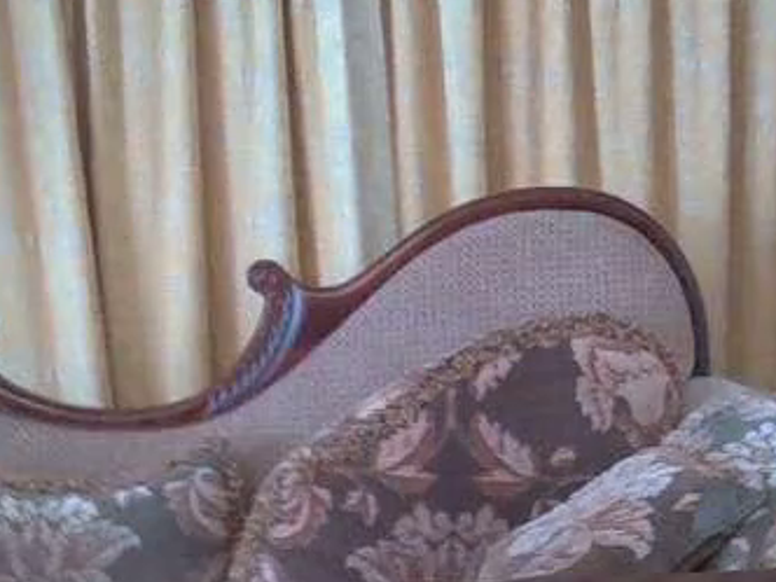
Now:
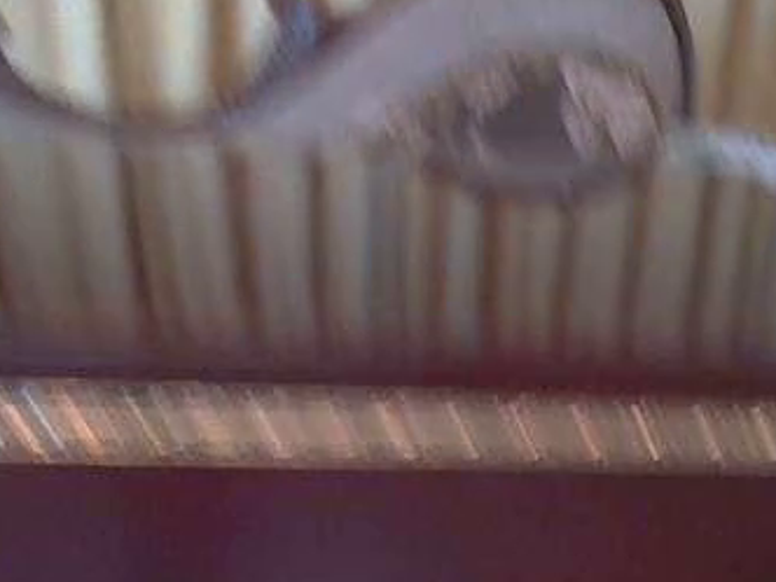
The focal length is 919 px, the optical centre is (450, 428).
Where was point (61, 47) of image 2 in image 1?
[55, 338]
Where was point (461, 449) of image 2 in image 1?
out of view
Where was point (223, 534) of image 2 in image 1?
out of view
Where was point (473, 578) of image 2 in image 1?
out of view
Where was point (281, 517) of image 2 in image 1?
out of view
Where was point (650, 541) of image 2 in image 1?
out of view
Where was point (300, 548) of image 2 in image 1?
out of view
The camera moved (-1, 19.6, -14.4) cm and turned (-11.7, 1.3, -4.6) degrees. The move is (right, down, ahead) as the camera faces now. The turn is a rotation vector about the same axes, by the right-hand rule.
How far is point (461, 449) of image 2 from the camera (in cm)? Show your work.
Same point in image 1: out of view, so can't triangulate
Estimated depth ≈ 32.9 cm
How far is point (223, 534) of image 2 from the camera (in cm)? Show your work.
Same point in image 1: out of view, so can't triangulate
Estimated depth ≈ 34.1 cm
